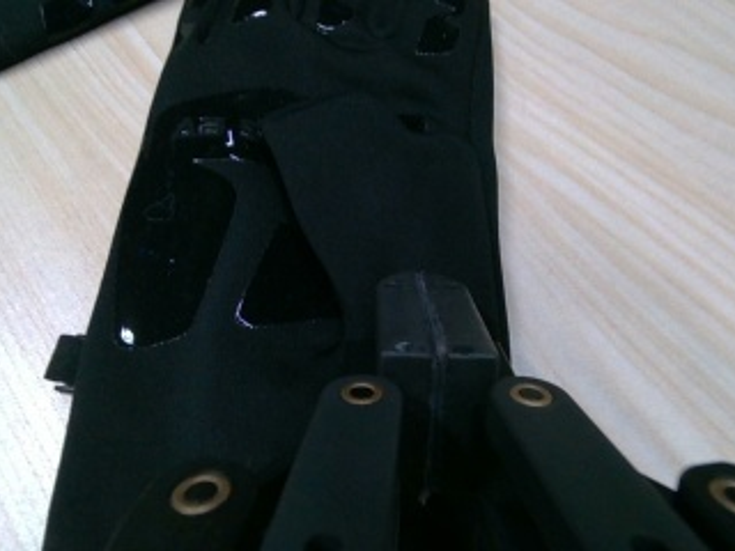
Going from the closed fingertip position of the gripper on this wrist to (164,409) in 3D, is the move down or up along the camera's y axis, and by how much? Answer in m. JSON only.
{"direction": "down", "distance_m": 0.019}

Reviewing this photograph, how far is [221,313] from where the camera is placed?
0.345 feet

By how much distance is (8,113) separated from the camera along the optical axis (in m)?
0.149

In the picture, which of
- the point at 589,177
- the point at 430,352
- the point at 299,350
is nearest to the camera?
the point at 430,352

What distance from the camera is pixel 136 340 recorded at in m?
0.101

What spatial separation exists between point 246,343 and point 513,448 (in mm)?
59

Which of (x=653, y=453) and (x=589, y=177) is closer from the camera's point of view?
(x=653, y=453)

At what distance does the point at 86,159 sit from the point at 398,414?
0.126m

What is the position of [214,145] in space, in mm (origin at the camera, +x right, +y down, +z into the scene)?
(-41, -35, 133)

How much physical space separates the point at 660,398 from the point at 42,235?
164 millimetres

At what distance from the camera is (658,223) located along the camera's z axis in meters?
0.140

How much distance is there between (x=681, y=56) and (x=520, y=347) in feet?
0.398

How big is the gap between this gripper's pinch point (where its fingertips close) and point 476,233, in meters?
0.027

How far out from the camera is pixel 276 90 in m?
0.148

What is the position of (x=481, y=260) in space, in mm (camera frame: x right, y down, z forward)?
(27, -4, 119)

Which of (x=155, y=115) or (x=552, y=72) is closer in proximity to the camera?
(x=155, y=115)

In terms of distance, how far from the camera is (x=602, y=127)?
154 millimetres

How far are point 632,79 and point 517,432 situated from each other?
0.482ft

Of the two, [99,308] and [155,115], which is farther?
[155,115]

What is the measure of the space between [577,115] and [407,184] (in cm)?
6.5

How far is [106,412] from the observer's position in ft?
0.305

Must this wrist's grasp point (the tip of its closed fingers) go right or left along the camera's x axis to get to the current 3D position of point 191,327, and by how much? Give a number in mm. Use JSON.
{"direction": "left", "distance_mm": 45}

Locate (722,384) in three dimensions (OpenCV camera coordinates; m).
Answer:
(0.087, 0.027, 0.122)

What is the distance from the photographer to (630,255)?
0.136m

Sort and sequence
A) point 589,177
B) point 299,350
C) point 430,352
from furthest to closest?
point 589,177, point 299,350, point 430,352

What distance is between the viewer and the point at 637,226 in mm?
140

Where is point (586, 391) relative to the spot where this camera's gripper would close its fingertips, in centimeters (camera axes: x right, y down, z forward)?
(4.4, 2.2, 0.8)
